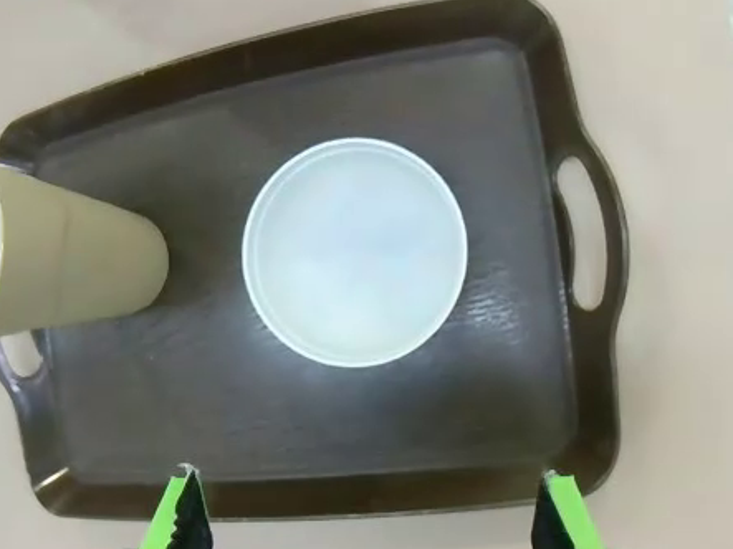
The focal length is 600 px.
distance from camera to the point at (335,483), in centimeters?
That's 35.7 centimeters.
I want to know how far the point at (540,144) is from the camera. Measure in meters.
It's 0.330 meters away.
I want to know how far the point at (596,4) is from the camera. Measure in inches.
12.7 inches from the camera.
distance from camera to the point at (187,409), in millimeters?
Maybe 389 millimeters.
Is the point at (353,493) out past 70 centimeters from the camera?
No
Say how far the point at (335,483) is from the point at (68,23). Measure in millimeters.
Approximately 420 millimeters.
